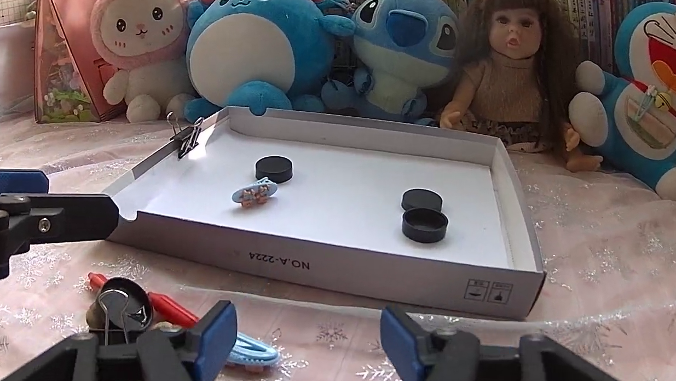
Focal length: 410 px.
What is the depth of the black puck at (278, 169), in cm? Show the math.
Real span ≈ 3.3 cm
Endpoints: (255, 169), (292, 169)
Apparent span = 292 - 255 = 37 px
Depth = focal length · real span / apparent span = 410 · 3.3 / 37 = 36.6 cm
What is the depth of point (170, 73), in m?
0.565
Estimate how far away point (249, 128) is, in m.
0.454
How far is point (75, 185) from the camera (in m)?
0.368
